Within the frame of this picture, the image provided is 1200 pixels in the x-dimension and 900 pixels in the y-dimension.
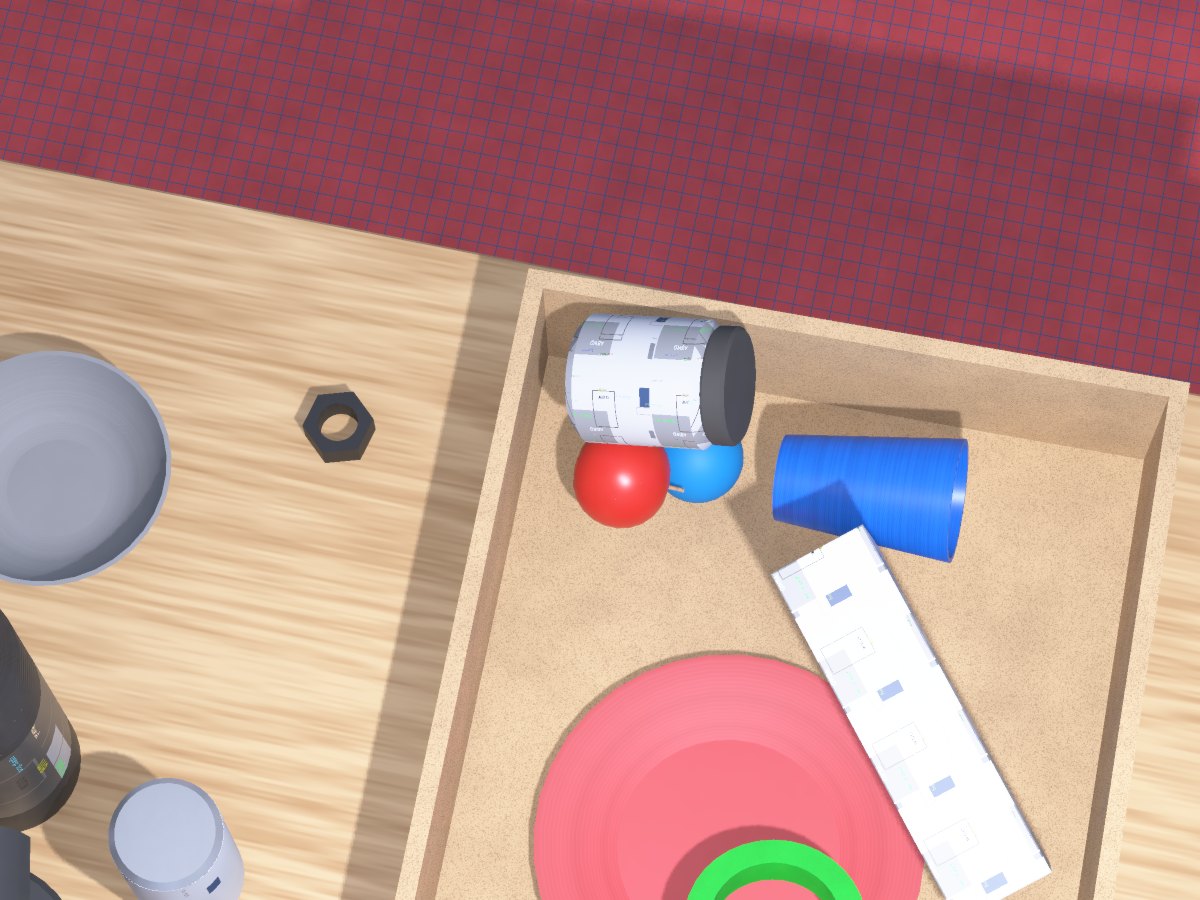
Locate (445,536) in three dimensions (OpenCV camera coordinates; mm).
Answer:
(-96, 54, 2272)

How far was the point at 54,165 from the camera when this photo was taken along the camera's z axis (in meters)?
3.23

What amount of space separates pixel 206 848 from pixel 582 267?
119.1cm

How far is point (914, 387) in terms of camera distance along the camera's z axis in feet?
7.33

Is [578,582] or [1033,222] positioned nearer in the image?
[578,582]

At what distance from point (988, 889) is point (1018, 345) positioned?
1.20 meters

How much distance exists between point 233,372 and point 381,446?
10.7 centimetres

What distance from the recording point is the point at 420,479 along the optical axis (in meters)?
2.28

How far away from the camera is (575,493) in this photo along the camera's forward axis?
221.5 centimetres

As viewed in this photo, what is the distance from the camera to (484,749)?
2.23 meters

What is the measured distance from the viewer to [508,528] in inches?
88.39

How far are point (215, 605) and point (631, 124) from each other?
108.2 cm

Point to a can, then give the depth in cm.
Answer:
(174, 844), 208.7 cm

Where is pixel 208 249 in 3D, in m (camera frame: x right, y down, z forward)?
(-0.250, -0.128, 2.336)

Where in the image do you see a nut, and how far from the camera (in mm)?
[332,408], 2286 mm

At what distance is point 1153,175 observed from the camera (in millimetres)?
3214

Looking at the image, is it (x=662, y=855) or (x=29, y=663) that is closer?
(x=29, y=663)

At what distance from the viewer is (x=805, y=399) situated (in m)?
2.29

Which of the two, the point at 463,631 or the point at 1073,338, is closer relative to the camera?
the point at 463,631
